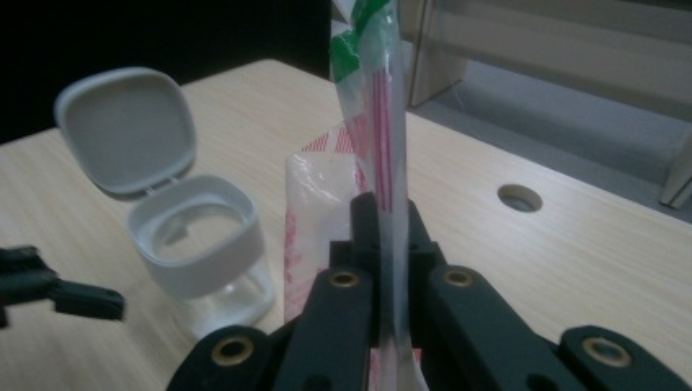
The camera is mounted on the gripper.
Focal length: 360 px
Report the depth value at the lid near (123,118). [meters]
about 0.219 meters
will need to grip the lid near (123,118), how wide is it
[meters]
about 0.074 meters
